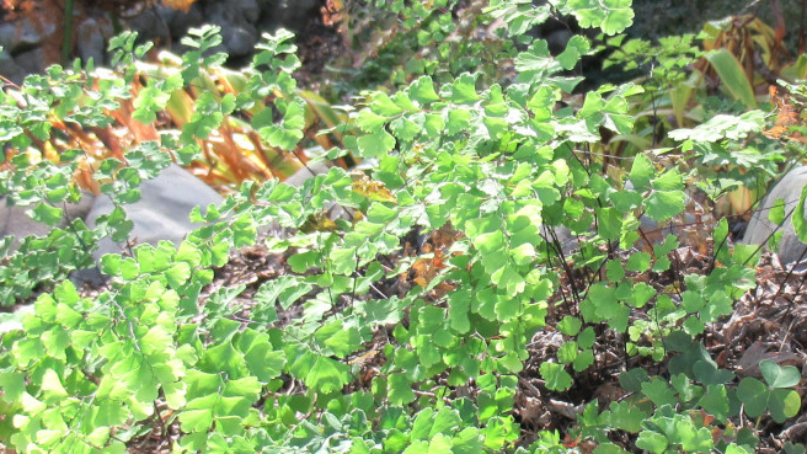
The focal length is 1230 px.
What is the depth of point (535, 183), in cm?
102.8
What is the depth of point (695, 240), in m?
1.35
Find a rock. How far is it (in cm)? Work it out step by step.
Position in the image: (154, 213)
Edge pixels: (75, 273), (204, 183)
Size in the image = sqrt((204 - 75)^2 + (273 - 183)^2) = 157 px
Physical size ≈ 22.4 cm
Distance from the camera = focal length * physical size / size in the image = 1230 * 22.4 / 157 = 175.5 cm
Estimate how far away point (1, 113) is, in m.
1.22
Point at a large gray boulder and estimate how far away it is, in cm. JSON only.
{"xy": [15, 224], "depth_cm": 180.5}
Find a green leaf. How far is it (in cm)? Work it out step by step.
Position in the image: (732, 76)
Edge pixels: (714, 49), (755, 107)
Size in the image = sqrt((755 - 714)^2 + (107 - 49)^2) = 71 px
Physical size ≈ 10.0 cm
Distance from the camera = focal length * physical size / size in the image = 1230 * 10.0 / 71 = 173.2 cm
